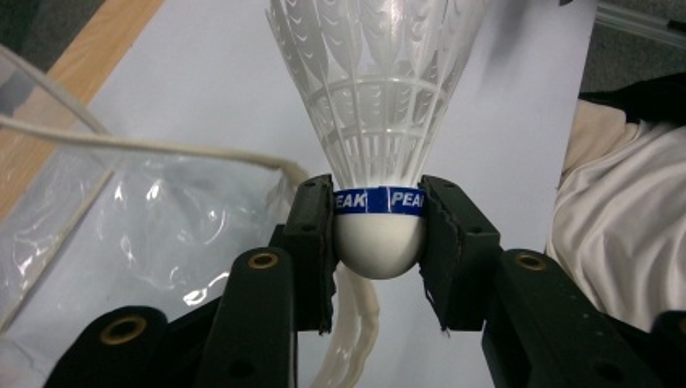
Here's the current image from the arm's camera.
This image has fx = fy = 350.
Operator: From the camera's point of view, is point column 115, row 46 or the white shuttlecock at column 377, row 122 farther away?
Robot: The farther one is point column 115, row 46.
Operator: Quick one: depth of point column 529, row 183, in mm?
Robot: The depth is 347 millimetres.
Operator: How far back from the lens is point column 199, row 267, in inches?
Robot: Depth: 12.9 inches.
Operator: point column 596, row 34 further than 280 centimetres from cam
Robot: No
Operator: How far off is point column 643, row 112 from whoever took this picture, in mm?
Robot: It's about 444 millimetres away.
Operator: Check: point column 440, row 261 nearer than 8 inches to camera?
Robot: Yes
